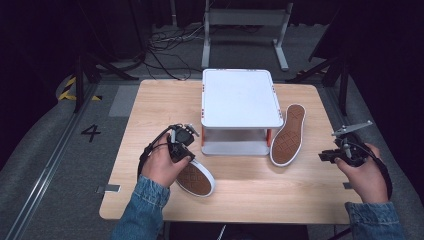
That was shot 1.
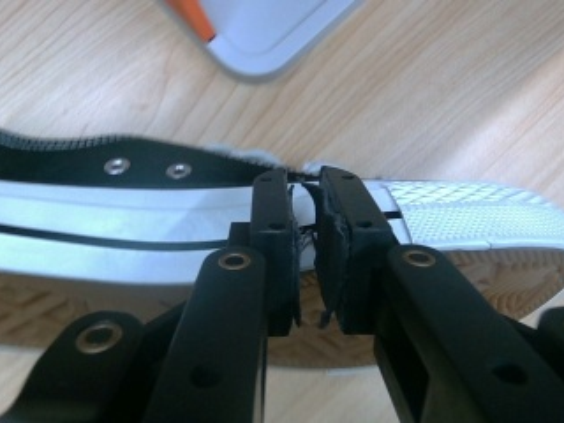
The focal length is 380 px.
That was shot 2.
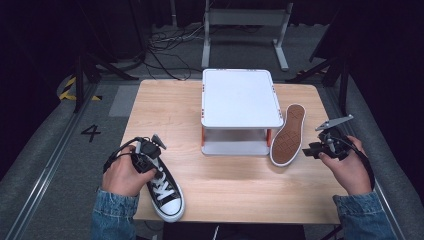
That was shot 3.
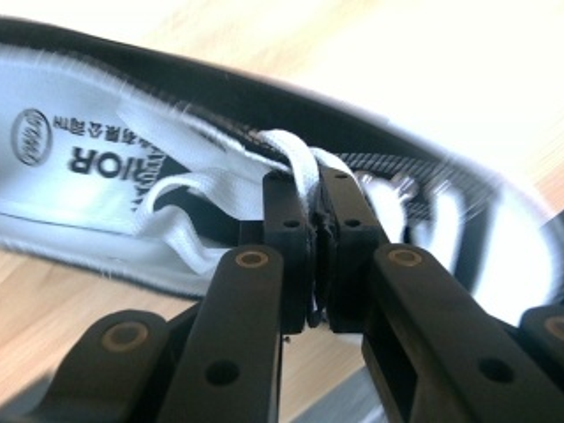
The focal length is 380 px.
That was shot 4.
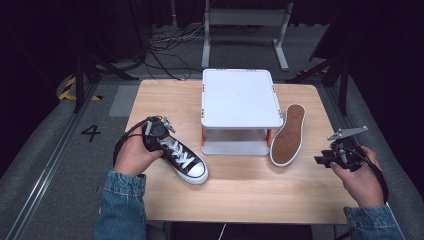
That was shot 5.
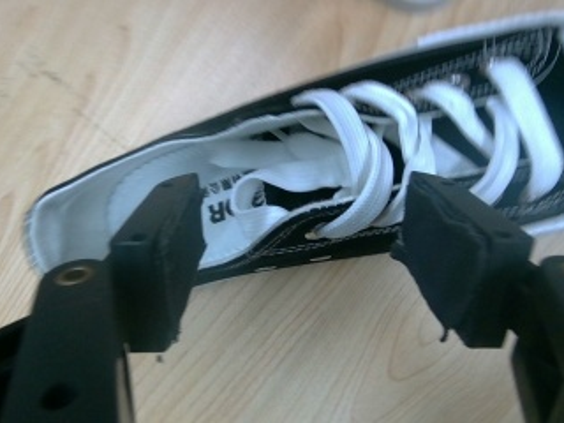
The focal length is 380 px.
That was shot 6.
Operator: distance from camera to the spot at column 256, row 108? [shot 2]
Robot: 188 mm
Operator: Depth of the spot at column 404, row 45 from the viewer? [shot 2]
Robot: 194 mm
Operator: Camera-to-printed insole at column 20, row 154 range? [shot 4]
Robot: 151 mm
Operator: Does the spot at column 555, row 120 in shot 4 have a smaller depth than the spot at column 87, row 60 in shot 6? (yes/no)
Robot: Yes
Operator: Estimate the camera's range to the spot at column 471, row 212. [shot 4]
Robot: 173 mm
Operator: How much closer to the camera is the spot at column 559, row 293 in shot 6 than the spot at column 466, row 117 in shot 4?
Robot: 114 mm
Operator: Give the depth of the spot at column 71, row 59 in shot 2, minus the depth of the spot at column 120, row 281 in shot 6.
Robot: 106 mm
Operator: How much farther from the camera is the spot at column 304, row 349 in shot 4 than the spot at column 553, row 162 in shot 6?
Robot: 44 mm
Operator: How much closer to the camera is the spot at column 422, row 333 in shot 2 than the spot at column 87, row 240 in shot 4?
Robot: 97 mm
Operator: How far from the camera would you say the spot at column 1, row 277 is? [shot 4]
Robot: 163 mm
